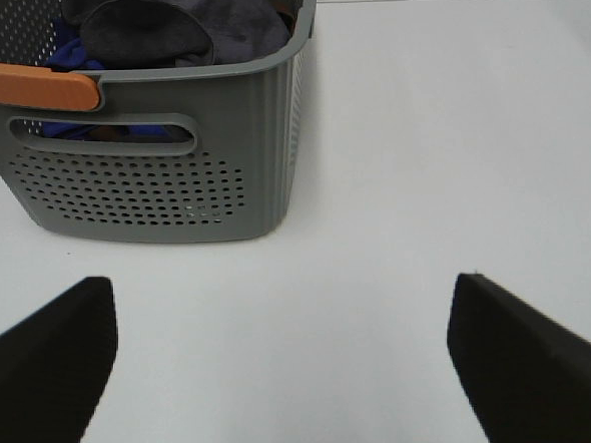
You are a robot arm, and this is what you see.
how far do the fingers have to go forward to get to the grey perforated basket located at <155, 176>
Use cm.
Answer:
About 23 cm along the axis.
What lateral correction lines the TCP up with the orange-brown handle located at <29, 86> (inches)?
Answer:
I'd say 6 in to the left.
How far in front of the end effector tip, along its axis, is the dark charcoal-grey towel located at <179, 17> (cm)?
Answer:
35 cm ahead.
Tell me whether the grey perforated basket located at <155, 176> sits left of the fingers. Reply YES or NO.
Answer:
YES
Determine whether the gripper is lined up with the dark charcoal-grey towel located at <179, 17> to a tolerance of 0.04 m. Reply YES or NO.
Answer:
NO
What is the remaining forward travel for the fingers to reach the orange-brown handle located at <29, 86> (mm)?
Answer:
About 184 mm, forward only.
